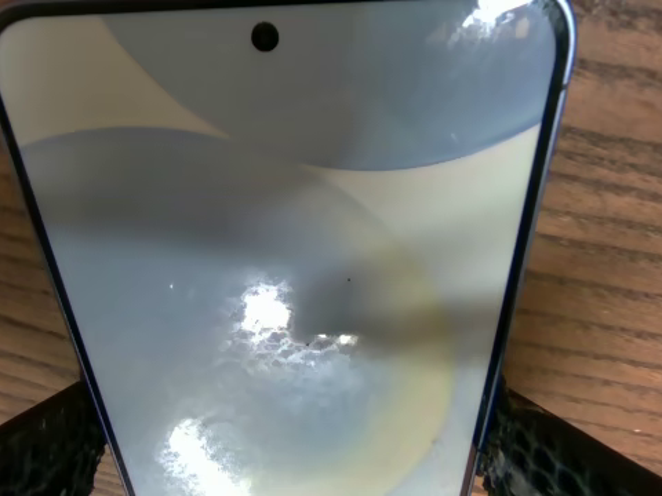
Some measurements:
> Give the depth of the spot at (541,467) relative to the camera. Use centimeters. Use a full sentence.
The distance between the camera and the spot at (541,467) comes out to 7.6 cm.
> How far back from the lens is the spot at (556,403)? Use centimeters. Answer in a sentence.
Measured from the camera, the spot at (556,403) is 9.9 cm away.
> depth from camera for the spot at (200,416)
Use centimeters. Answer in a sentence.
The distance from the camera to the spot at (200,416) is 8.2 cm.
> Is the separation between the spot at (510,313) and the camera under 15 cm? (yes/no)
yes
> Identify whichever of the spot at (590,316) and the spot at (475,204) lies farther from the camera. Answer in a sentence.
Comparing the spot at (590,316) with the spot at (475,204), the object at greater depth is the spot at (590,316).
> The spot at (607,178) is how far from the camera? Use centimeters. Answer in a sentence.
From where the picture was taken, the spot at (607,178) is about 7.5 cm away.
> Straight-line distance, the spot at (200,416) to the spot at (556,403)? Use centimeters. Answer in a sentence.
Taking depth into account, the spot at (200,416) and the spot at (556,403) are 7.4 cm apart.
